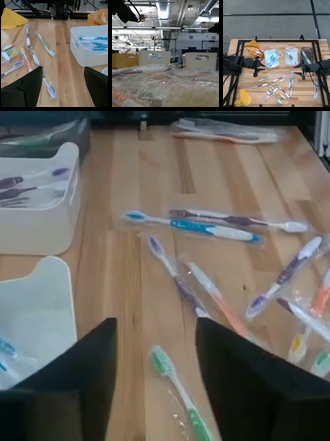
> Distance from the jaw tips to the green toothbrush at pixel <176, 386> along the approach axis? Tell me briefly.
Looks like 5.1 inches.
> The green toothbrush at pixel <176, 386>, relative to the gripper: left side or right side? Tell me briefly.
From what I can see, right.
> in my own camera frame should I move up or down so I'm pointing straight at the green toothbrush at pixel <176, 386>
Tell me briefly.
Direction: down.
